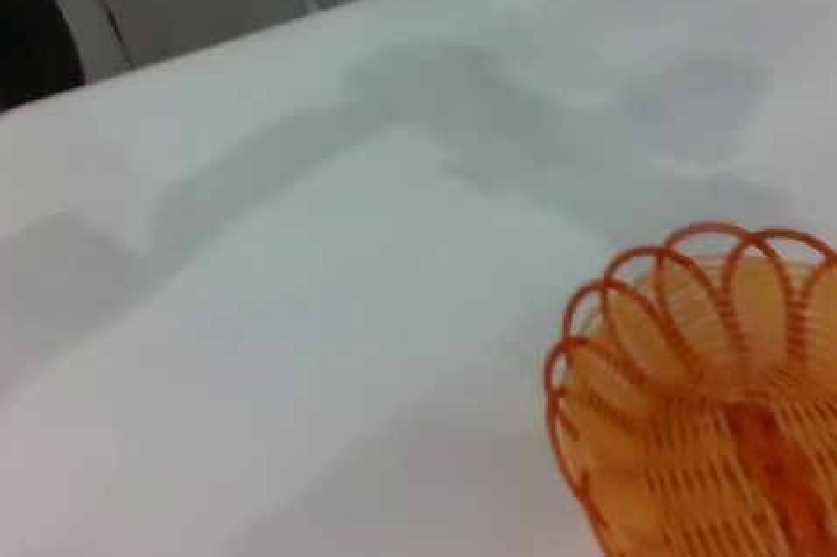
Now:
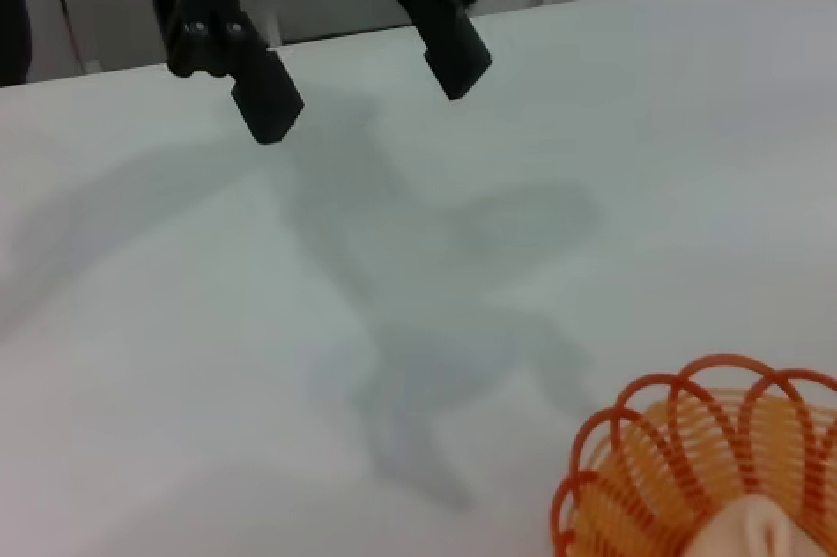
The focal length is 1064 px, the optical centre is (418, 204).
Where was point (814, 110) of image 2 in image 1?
[805, 1]
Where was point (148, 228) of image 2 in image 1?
[185, 194]
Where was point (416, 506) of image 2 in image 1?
[436, 397]
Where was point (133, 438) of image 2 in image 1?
[183, 371]
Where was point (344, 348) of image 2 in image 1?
[366, 273]
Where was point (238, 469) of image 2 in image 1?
[277, 385]
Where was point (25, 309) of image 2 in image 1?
[82, 276]
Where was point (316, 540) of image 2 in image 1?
[348, 435]
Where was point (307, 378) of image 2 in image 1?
[334, 302]
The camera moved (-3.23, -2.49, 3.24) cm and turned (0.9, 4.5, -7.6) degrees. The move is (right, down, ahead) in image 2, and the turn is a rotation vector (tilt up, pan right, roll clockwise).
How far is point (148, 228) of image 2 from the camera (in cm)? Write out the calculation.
In image 1: (185, 194)
Lens distortion: small
Without the rotation = (185, 194) rotated by (-0.9, -4.5, 7.6) degrees = (98, 174)
Parallax in y = 174 - 228 = -54 px
Pixels from centre = 174 - 204 = -30 px
Depth = (focal length * move down - pixels from centre * move ahead) / parallax = (1064 * (-2.49) - (-30) * 3.24) / (-54) = (-2649.36 - (-97.2)) / (-54) = -2552.16 / (-54) = 47.3 cm
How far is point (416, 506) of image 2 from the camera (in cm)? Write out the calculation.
In image 1: (436, 397)
Lens distortion: small
Without the rotation = (436, 397) rotated by (-0.9, -4.5, 7.6) degrees = (326, 410)
Parallax in y = 410 - 506 = -96 px
Pixels from centre = 410 - 204 = 206 px
Depth = (focal length * move down - pixels from centre * move ahead) / parallax = (1064 * (-2.49) - 206 * 3.24) / (-96) = (-2649.36 - 667.44) / (-96) = -3316.8 / (-96) = 34.6 cm
